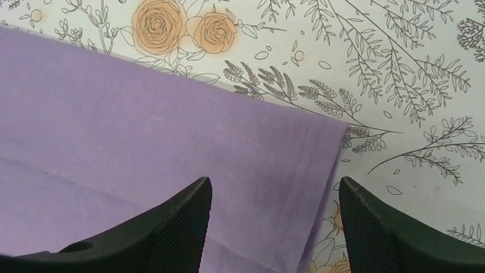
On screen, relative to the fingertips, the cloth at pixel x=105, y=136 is higher.
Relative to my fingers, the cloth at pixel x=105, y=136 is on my left.
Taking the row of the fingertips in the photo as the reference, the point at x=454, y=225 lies below it.
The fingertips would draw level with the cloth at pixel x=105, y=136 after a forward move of 3 inches.
